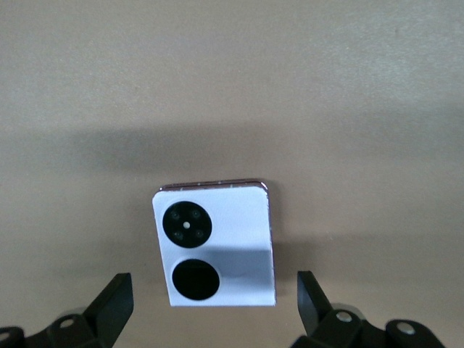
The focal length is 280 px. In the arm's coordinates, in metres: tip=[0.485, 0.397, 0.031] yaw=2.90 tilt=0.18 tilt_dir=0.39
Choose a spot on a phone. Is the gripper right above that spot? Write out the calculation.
Phone: pixel (217, 247)
Where the gripper would land: (220, 261)
Offset right in the image ≈ -0.002 m
Offset up in the image ≈ 0.010 m
Image right, in the arm's axes = (cos(yaw), sin(yaw)) = (cos(2.90), sin(2.90)) = (-0.971, 0.239)
Image up, in the arm's axes = (-sin(yaw), cos(yaw)) = (-0.239, -0.971)
Move = offset right × image right + offset up × image up = -0.002 × (-0.971, 0.239) + 0.010 × (-0.239, -0.971) = (0.000, -0.010) m
New position = tip + move = (0.485, 0.397) + (0.000, -0.010) = (0.485, 0.387) m
Length of the move = √(0.000² + (-0.010)²) = 0.010 m
Lined up (within 0.02 m)? 0.010 < 0.02, so yes
